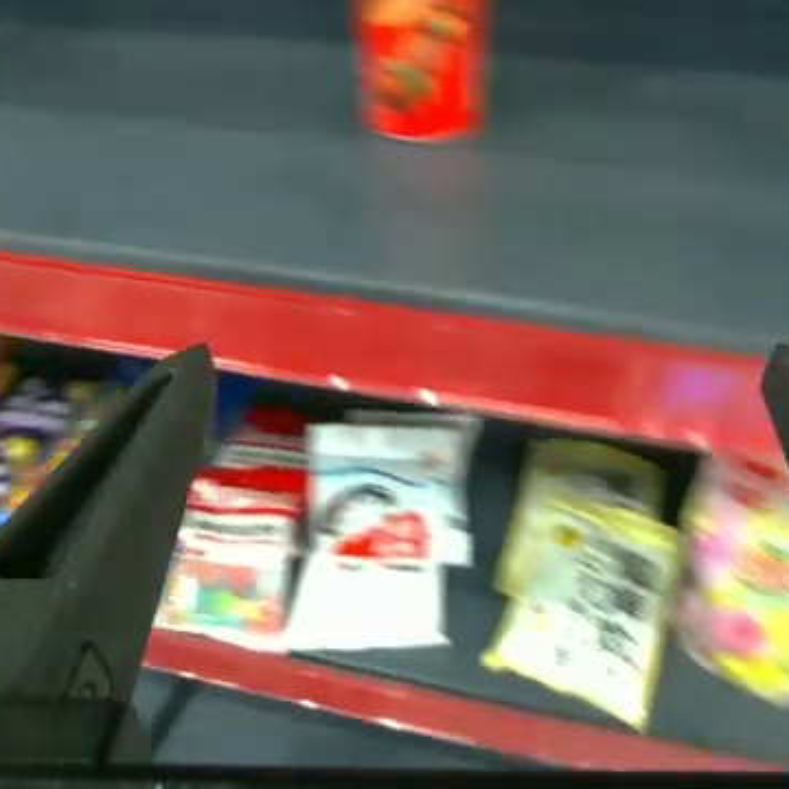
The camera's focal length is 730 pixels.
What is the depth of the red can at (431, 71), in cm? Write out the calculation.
Real size: about 7.1 cm
Edge pixels: (360, 71), (485, 71)
Size in the image = 485 - 360 = 125 px
Distance = focal length * real size / size in the image = 730 * 7.1 / 125 = 41.5 cm
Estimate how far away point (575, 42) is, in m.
0.506
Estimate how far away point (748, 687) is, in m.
0.610
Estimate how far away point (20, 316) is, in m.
0.344
